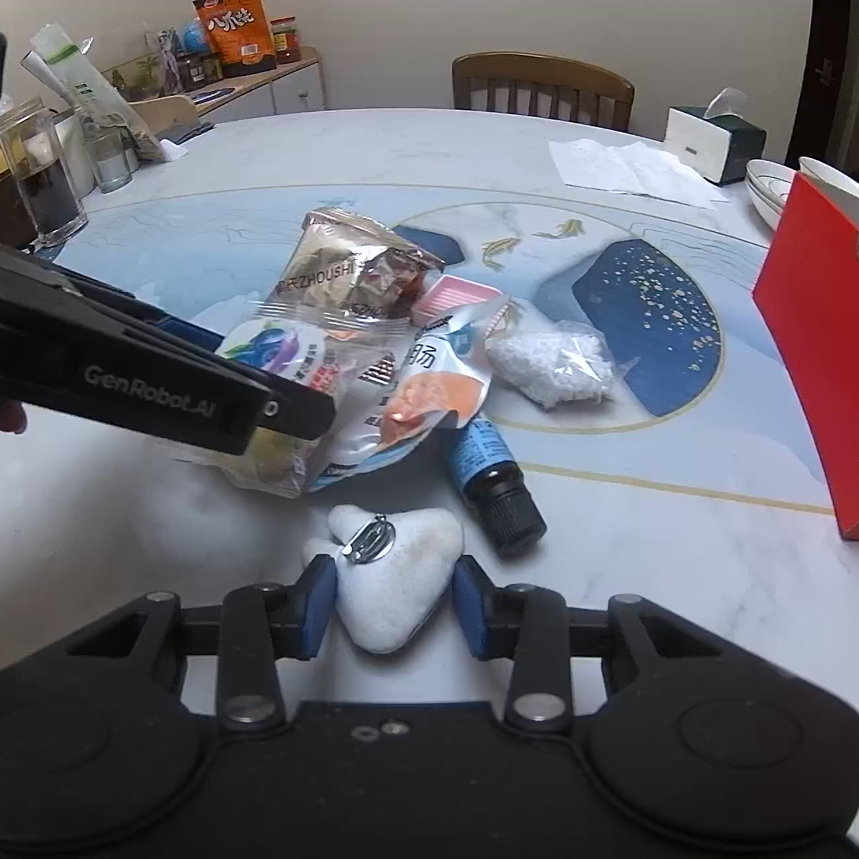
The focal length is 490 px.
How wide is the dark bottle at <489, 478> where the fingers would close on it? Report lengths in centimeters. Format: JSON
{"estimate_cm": 2.3}

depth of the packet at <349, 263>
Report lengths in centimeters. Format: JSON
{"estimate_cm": 22.7}

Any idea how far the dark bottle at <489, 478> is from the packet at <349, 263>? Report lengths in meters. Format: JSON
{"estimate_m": 0.125}

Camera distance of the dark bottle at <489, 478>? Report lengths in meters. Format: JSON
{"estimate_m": 0.183}

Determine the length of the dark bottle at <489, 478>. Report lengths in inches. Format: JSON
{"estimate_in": 2.1}

